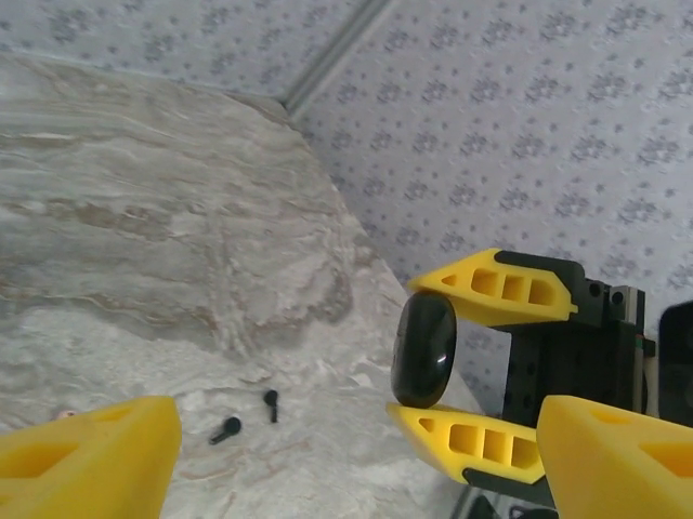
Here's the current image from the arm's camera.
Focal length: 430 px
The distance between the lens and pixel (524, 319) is 0.19 metres.
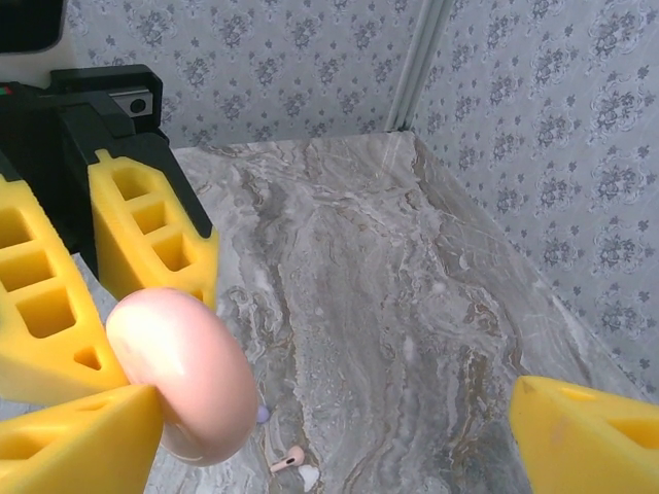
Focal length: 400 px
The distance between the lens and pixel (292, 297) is 0.49 metres.
